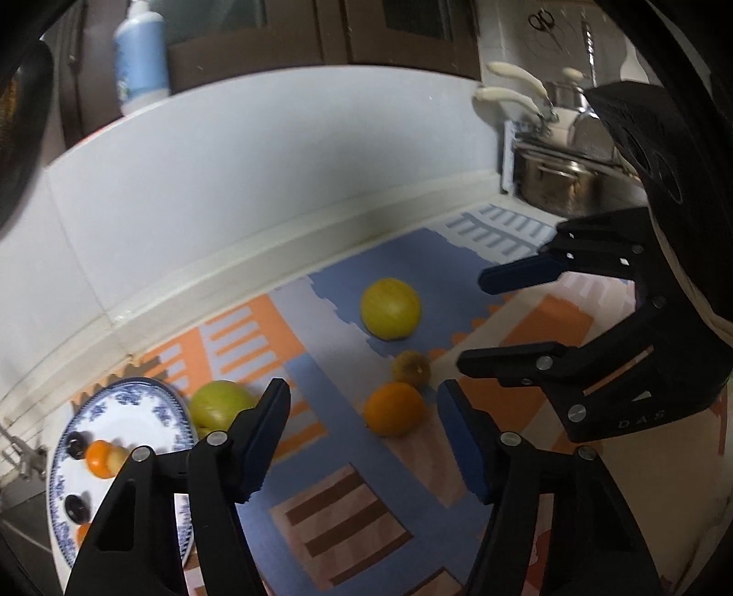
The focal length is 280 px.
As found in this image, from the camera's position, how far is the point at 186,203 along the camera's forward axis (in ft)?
0.774

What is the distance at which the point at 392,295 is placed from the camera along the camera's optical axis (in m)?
0.213

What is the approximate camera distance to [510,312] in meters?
0.244

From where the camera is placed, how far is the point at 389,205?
1.238ft

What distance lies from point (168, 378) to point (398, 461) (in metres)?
0.223

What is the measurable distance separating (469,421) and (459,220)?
1.264 feet

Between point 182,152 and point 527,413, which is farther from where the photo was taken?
point 182,152

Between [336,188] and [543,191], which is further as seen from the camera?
[543,191]

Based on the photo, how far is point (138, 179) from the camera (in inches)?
7.42

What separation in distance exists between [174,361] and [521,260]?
30.8 centimetres

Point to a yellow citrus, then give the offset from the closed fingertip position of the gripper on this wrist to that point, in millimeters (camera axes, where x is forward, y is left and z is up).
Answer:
(391, 308), offset (80, -21, 37)

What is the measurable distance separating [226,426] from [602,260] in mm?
234

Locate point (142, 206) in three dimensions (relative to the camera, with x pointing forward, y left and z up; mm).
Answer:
(206, 223, 107)

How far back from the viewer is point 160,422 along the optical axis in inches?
6.82

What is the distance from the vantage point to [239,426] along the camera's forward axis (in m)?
0.083

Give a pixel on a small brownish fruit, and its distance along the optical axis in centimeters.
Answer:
[411,367], 18.3 centimeters

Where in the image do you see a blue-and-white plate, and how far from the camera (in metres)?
(151,399), 0.188 metres

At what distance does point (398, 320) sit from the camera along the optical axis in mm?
211

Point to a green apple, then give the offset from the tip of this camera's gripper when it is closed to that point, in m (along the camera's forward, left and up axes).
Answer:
[220,404], offset (0.020, 0.087, -0.022)

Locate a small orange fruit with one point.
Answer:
(100, 457)

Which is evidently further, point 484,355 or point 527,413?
point 527,413

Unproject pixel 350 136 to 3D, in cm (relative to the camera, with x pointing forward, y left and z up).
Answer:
(30.4, 1.6, 21.9)
